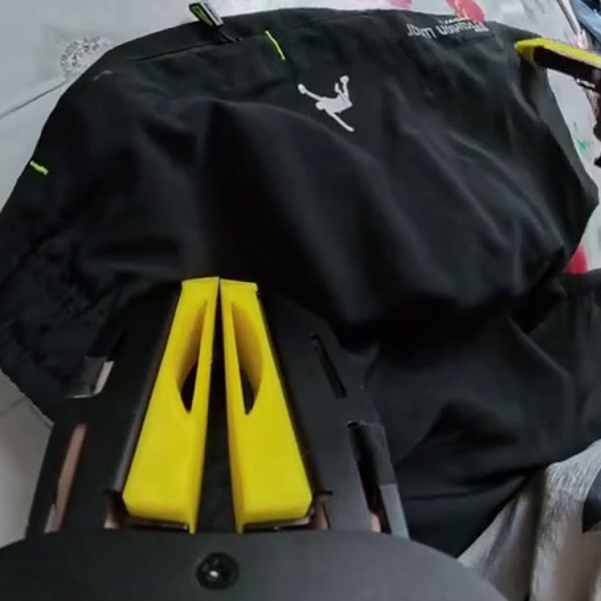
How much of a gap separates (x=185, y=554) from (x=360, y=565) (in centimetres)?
2.8

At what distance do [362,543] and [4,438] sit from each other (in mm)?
177

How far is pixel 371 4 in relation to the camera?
266mm

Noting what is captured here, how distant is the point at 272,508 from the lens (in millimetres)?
63

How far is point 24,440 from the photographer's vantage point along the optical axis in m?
0.142

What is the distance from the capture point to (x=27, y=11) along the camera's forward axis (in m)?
0.130

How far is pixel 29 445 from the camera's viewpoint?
14.3cm

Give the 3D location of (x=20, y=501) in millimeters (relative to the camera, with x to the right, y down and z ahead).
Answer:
(-137, 108, 138)

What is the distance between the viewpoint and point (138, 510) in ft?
0.189

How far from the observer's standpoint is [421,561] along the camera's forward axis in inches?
2.09

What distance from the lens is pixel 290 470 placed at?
70mm

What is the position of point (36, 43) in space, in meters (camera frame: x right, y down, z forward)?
(-0.137, -0.142, 0.136)

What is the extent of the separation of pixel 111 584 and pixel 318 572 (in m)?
0.032

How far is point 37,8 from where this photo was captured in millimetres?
133

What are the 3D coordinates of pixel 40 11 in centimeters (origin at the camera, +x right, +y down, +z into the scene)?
(-13.9, -16.6, 13.4)

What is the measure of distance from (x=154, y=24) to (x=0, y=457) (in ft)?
0.848
